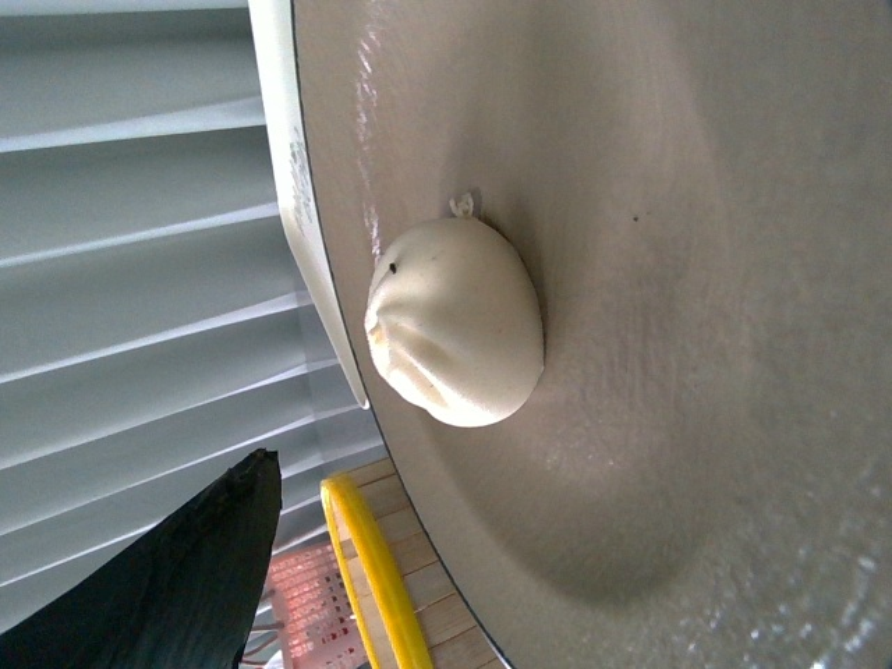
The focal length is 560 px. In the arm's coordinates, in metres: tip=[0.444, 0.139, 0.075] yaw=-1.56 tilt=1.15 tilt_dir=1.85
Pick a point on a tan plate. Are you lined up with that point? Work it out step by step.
Tan plate: at (679, 160)
Where the gripper would land if lowered straight down: (640, 406)
Error right in the image ~ -0.008 m (as if seen from straight overhead; perspective puts the point's pixel right of the landing spot)
Error up in the image ~ 0.049 m
Image right, in the arm's axes = (cos(yaw), sin(yaw)) = (cos(-1.56), sin(-1.56)) = (0.011, -1.000)
Image up, in the arm's axes = (-sin(yaw), cos(yaw)) = (1.000, 0.011)
Move = error right * image right + error up * image up = -0.008 * (0.011, -1.000) + 0.049 * (1.000, 0.011) = (0.049, 0.009) m
New position = tip + move = (0.444, 0.139) + (0.049, 0.009) = (0.493, 0.148) m
Length of the move = sqrt(0.049**2 + 0.009**2) = 0.050 m
Lined up (within 0.02 m)? 0.050 >= 0.02, so no
